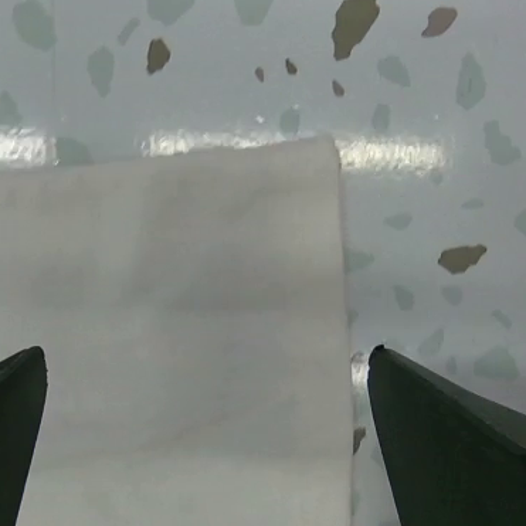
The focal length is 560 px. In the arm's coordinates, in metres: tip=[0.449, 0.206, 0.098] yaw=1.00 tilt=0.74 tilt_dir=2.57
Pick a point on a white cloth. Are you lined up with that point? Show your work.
White cloth: at (176, 288)
Going straight down, the gripper lands at: (207, 314)
Gap right in the picture ≈ -0.013 m
Gap up in the picture ≈ 0.011 m
Picture right, in the arm's axes = (cos(yaw), sin(yaw)) = (cos(1.00), sin(1.00)) = (0.540, 0.841)
Picture up, in the arm's axes = (-sin(yaw), cos(yaw)) = (-0.841, 0.540)
Move = gap right × picture right + gap up × picture up = -0.013 × (0.540, 0.841) + 0.011 × (-0.841, 0.540) = (-0.016, -0.005) m
New position = tip + move = (0.449, 0.206) + (-0.016, -0.005) = (0.433, 0.201) m
Distance to move = √((-0.016)² + (-0.005)²) = 0.017 m
Lined up (within 0.02 m)? 0.017 < 0.02, so yes
